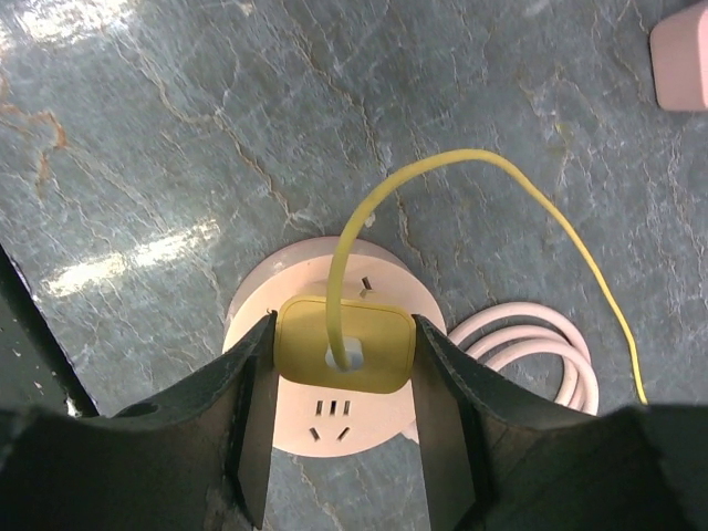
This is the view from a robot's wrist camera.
Which horizontal side of the robot's hand does the yellow plug seen at x=379, y=326 occupy in the photo?
Answer: right
To reach the yellow plug seen at x=379, y=326, which vertical direction in the picture must the socket seen at x=321, y=420 travel?
Answer: up
The yellow plug seen at x=379, y=326 is fixed in place. Closer to the camera or farther from it: which way does the socket seen at x=321, y=420 have to go to reach it?
Answer: closer
Are the fingertips left or right of the socket seen at x=321, y=420 from this viewpoint?
Answer: right
